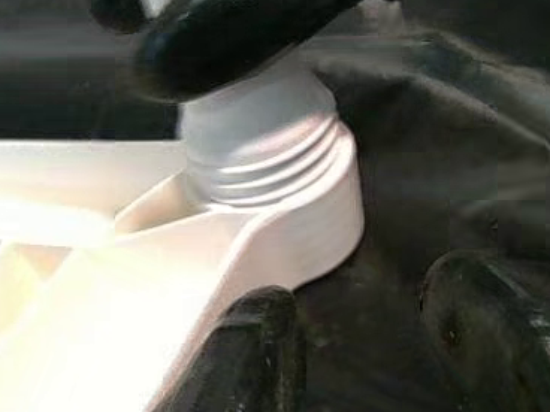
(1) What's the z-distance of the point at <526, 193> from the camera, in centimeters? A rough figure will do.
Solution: 19 centimeters.
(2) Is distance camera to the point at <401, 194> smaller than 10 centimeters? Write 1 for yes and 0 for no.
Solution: 0
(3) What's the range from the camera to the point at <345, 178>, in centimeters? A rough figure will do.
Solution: 18 centimeters.
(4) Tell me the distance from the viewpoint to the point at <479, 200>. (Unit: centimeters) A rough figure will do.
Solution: 20 centimeters.
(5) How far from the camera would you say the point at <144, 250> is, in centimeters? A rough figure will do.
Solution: 17 centimeters.
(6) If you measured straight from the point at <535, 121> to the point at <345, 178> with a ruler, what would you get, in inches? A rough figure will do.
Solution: 3 inches.
